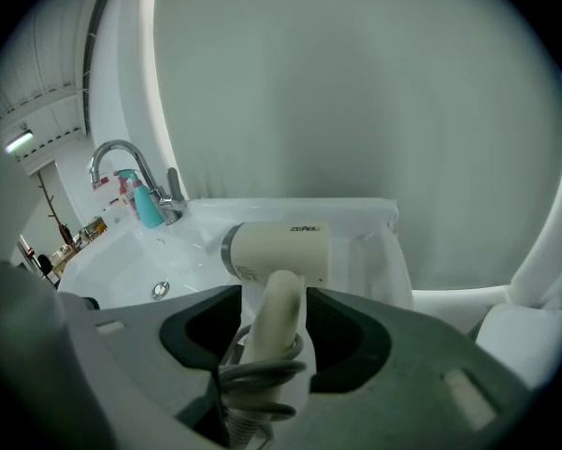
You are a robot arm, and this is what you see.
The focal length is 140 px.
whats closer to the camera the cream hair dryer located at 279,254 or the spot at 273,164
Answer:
the cream hair dryer located at 279,254
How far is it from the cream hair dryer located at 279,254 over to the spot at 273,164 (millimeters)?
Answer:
286 mm
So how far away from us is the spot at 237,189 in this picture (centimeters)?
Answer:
44.6 cm
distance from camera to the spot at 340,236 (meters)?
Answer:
0.230 m
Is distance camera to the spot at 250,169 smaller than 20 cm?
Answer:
no
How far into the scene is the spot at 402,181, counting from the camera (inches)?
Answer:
9.6 in
